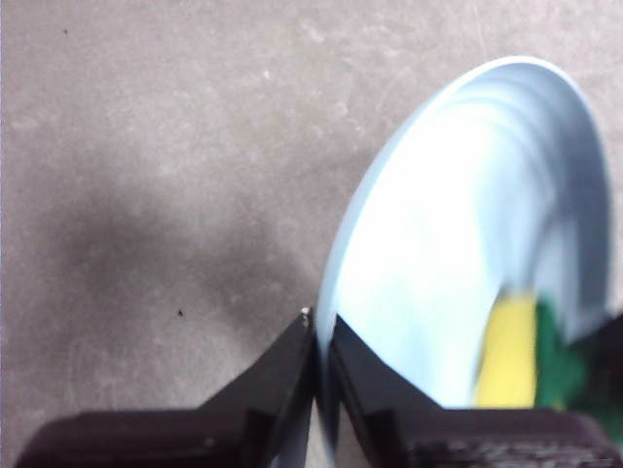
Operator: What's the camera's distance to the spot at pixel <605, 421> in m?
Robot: About 0.185 meters.
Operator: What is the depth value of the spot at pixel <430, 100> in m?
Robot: About 0.153 meters.
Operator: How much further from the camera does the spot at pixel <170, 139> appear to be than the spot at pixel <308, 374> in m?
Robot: About 0.226 meters.
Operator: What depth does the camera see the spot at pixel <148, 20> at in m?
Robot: About 0.375 meters.
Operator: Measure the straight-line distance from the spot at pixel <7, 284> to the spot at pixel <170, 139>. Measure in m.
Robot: About 0.143 meters.
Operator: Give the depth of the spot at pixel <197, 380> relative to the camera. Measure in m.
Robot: About 0.268 meters.
